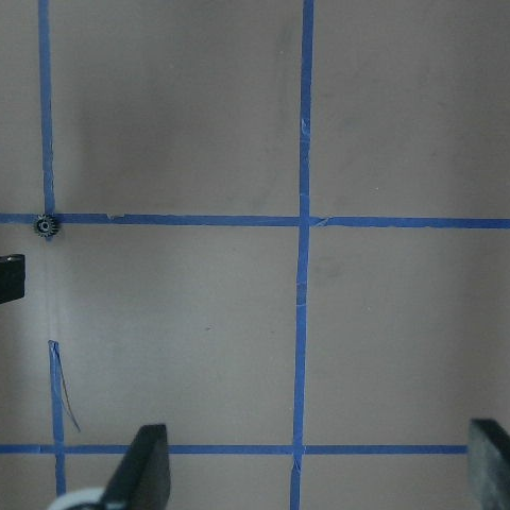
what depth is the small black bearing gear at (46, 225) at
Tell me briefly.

476 mm from the camera.

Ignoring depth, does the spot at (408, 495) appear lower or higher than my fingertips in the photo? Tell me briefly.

In the photo, the spot at (408, 495) appears lower than the fingertips.

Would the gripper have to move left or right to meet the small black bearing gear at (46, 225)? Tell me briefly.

Going by the photo, left.

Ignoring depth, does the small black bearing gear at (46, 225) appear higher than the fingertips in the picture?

Yes.

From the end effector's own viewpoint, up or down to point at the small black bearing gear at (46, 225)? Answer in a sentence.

Shift up, then it points at the small black bearing gear at (46, 225).

